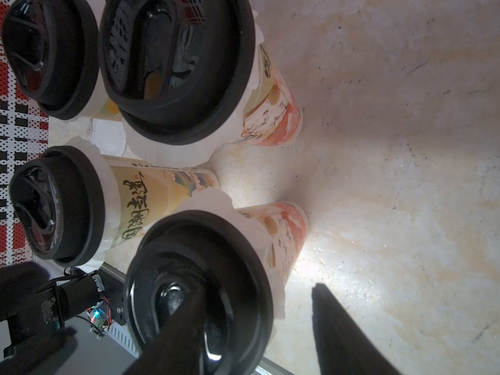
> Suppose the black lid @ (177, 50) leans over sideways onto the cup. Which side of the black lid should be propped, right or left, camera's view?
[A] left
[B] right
A
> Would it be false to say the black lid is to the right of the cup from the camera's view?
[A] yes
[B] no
B
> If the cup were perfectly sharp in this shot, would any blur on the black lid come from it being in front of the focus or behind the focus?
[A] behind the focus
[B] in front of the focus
B
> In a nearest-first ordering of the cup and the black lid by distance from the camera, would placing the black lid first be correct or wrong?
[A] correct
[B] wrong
A
